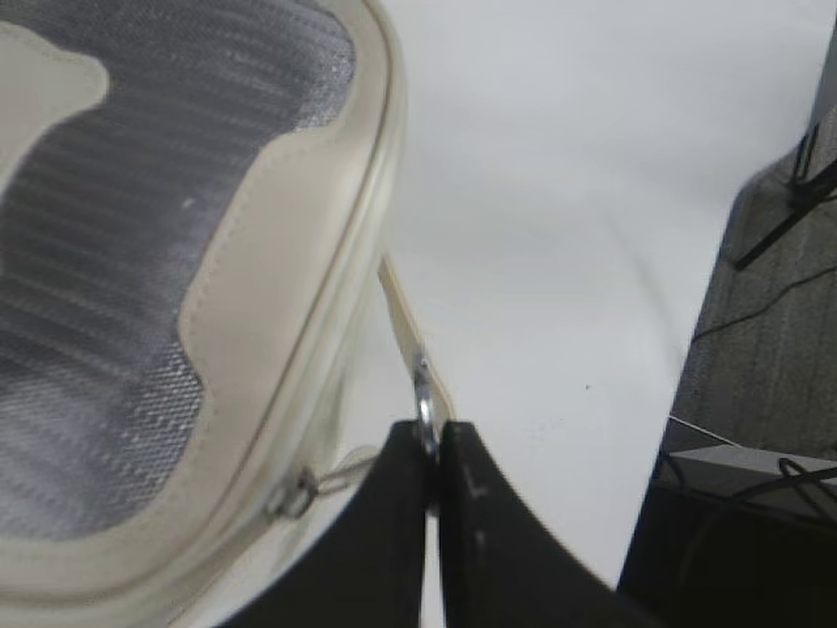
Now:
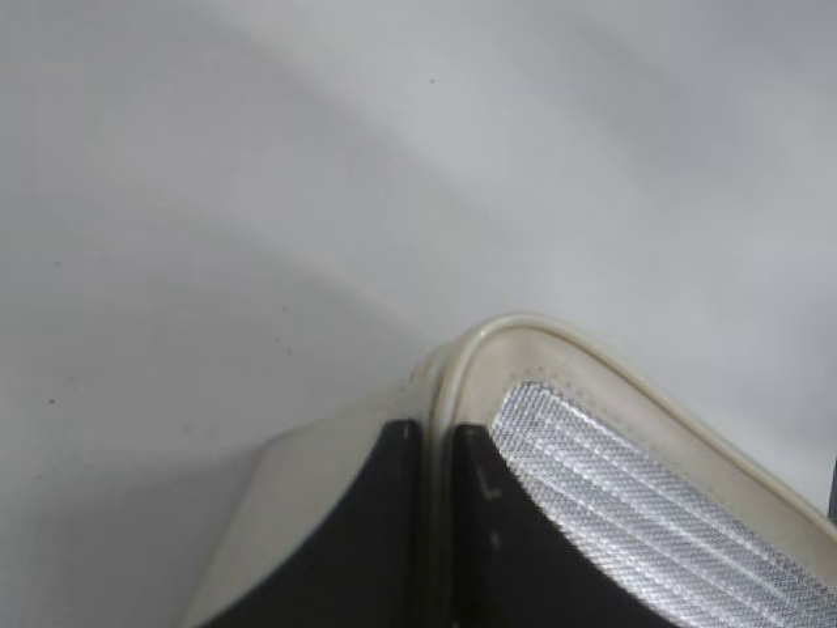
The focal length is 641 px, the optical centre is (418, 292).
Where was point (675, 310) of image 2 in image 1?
[489, 66]
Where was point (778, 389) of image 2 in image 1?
[623, 127]
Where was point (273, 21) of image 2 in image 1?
out of view
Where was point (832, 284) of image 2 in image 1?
[711, 30]
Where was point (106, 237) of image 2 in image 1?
out of view
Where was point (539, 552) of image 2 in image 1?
on the gripper
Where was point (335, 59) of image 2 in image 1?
out of view
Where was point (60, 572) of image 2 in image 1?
out of view
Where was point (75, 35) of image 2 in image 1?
out of view
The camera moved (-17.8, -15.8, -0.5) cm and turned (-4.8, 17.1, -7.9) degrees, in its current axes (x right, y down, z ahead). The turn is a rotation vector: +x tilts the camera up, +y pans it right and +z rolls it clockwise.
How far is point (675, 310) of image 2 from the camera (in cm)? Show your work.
Match in image 1: (489, 66)
Lens distortion: small
Corrected for the turn = (489, 66) rotated by (4.8, -17.1, 7.9) degrees = (331, 1)
Parallax in x = 331 - 675 = -344 px
Pixels from centre = 331 - 418 = -87 px
Depth = (focal length * move right - pixels from centre * move ahead) / parallax = (641 * (-17.8) - (-87) * (-0.5)) / (-344) = (-11409.8 - 43.5) / (-344) = -11453.3 / (-344) = 33.3 cm
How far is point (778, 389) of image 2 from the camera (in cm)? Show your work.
Match in image 1: (623, 127)
Lens distortion: small
Corrected for the turn = (623, 127) rotated by (4.8, -17.1, 7.9) degrees = (451, 95)
Parallax in x = 451 - 778 = -327 px
Pixels from centre = 451 - 418 = 33 px
Depth = (focal length * move right - pixels from centre * move ahead) / parallax = (641 * (-17.8) - 33 * (-0.5)) / (-327) = (-11409.8 - (-16.5)) / (-327) = -11393.3 / (-327) = 34.8 cm
